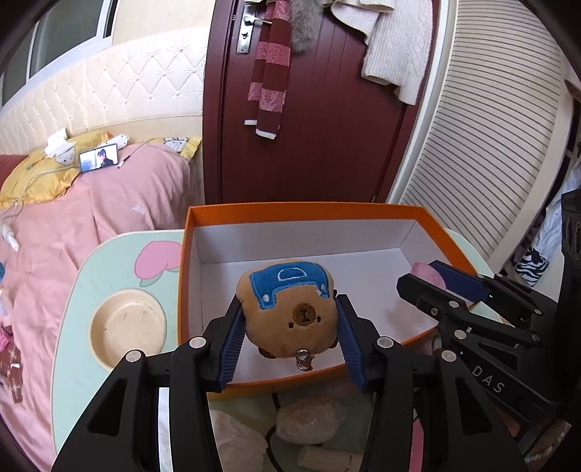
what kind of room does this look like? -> it looks like a bedroom, with a bed next to the table.
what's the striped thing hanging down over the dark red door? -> a scarf
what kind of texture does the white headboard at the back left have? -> quilted, with a diamond tufted pattern
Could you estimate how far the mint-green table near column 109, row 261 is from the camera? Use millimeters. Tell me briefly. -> Roughly 177 millimetres.
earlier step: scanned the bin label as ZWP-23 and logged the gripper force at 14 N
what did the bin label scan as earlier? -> ZWP-23
